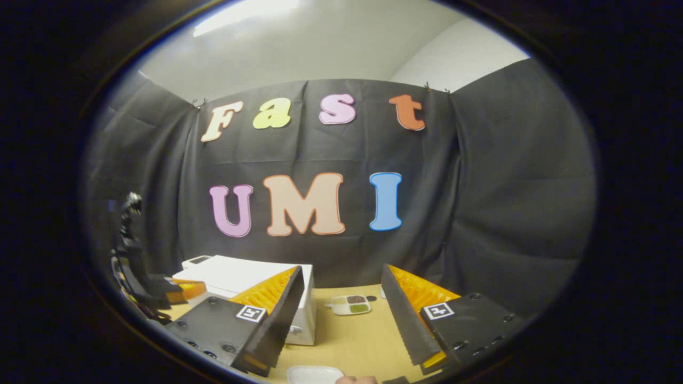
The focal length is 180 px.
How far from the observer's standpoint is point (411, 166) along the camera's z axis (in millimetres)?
826

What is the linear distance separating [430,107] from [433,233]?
834 millimetres

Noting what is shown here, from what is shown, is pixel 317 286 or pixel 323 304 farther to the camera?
pixel 317 286

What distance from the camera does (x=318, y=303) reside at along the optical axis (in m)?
0.625

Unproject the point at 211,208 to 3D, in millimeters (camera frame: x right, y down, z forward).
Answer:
(-664, 72, 670)

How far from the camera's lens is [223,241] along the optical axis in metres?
0.683

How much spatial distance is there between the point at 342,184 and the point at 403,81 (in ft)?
4.944

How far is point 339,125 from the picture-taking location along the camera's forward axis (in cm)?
81.3

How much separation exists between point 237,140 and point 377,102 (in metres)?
0.782

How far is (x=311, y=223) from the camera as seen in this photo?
2.617 feet

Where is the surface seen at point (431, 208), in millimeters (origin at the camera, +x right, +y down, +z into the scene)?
(464, 78, 811)

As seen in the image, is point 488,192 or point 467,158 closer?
point 488,192

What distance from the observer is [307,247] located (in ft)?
2.577

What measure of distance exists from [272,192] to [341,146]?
1.358 feet

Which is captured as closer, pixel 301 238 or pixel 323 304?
pixel 323 304

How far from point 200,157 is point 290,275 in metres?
0.945

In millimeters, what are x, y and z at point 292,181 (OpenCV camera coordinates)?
(-237, -77, 768)

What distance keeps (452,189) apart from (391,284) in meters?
0.895

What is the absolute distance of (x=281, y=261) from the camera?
29.71 inches

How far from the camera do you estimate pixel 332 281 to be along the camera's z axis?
31.75 inches

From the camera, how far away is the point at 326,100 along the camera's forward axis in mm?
795
